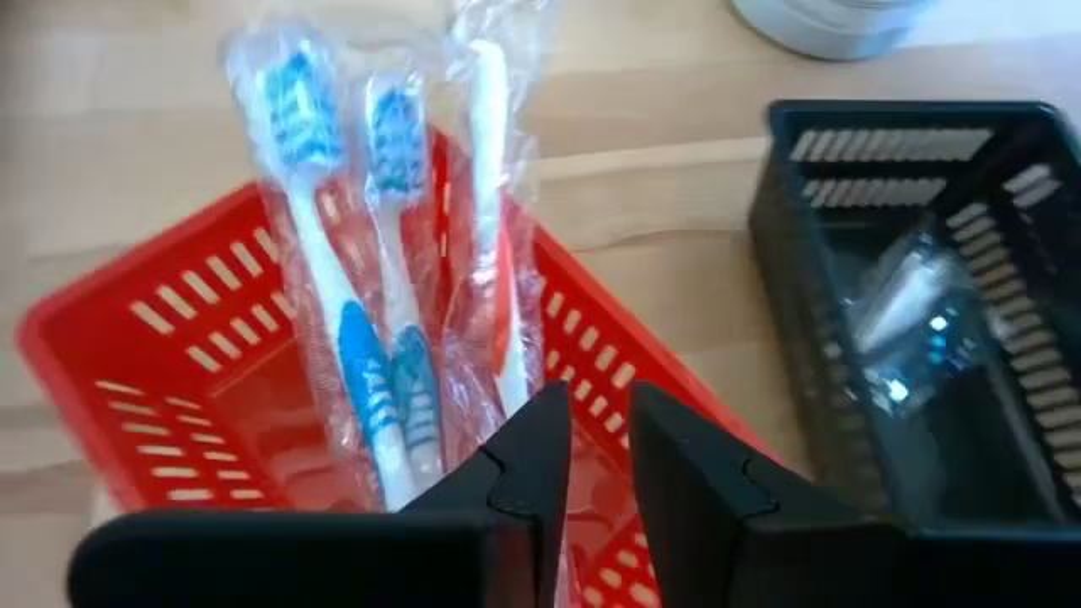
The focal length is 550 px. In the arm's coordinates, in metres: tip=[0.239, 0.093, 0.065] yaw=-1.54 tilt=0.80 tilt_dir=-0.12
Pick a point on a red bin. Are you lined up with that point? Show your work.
Red bin: pixel (169, 353)
Going straight down, the gripper lands at: (542, 468)
Error right in the image ≈ -0.111 m
Error up in the image ≈ 0.025 m
Image right, in the arm's axes = (cos(yaw), sin(yaw)) = (cos(-1.54), sin(-1.54)) = (0.031, -1.000)
Image up, in the arm's axes = (-sin(yaw), cos(yaw)) = (1.000, 0.031)
Move = error right × image right + error up × image up = -0.111 × (0.031, -1.000) + 0.025 × (1.000, 0.031) = (0.022, 0.112) m
New position = tip + move = (0.239, 0.093) + (0.022, 0.112) = (0.261, 0.205) m
Distance to move = √(0.022² + 0.112²) = 0.114 m
Lined up (within 0.02 m)? 0.114 ≥ 0.02, so no
